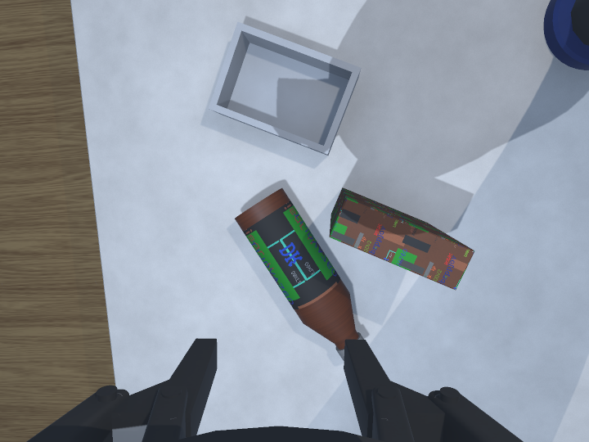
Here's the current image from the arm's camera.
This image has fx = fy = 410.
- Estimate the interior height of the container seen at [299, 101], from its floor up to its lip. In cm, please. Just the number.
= 3.7
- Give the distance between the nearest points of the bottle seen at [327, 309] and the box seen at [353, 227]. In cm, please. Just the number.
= 2.5
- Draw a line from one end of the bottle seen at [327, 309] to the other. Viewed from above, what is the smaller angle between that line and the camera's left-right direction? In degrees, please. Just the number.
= 57
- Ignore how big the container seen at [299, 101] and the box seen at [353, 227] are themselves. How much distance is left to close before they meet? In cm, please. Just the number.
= 3.6
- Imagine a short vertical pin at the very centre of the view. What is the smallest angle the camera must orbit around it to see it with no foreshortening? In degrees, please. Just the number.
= 81
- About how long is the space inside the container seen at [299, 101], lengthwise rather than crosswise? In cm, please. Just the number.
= 10.9
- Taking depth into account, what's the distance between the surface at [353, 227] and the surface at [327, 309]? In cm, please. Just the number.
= 13.2
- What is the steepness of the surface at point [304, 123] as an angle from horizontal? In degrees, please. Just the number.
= 0
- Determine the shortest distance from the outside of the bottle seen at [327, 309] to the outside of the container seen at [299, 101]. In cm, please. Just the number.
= 4.6
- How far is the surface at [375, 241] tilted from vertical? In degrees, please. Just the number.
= 90
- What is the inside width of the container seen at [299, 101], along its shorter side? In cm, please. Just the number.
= 7.1
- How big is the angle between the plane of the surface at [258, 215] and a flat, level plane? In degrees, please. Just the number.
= 1
